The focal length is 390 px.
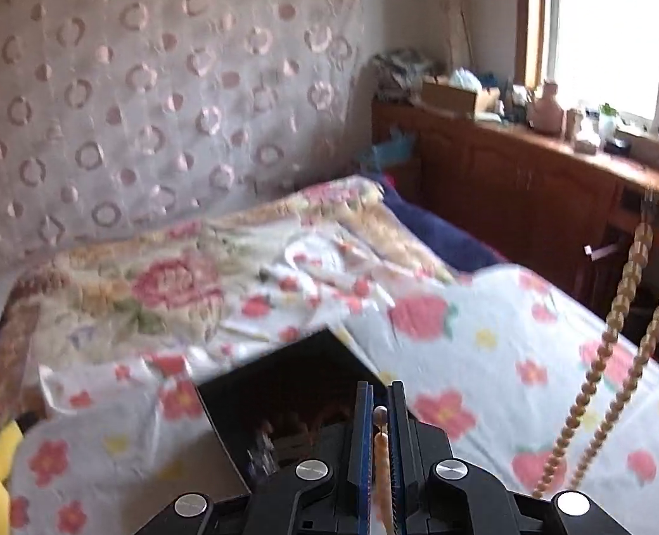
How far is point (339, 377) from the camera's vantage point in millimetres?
341

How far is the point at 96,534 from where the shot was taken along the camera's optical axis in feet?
0.731

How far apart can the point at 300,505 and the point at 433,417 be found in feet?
0.912

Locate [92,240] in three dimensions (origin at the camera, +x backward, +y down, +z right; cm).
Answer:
(-179.8, -16.2, -126.9)

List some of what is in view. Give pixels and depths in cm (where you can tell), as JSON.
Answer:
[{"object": "strawberry-print bedsheet", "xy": [538, 347], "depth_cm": 37.2}, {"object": "long tan wooden bead strand", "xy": [605, 350]}]

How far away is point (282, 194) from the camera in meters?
2.212

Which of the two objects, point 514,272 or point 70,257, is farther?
point 70,257

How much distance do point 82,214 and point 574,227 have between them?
2.246m

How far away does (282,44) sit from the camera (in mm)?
1795

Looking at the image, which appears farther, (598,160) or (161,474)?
(598,160)

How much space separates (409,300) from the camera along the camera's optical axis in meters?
0.457

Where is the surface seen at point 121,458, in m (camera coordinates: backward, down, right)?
(-0.290, 0.168, -0.197)

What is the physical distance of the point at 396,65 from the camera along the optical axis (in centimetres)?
198.4

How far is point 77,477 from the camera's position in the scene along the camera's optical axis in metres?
0.268

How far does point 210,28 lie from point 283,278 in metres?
1.440

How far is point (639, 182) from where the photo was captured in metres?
0.962

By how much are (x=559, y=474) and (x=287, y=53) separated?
209.1 cm

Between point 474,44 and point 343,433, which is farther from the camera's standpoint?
point 474,44
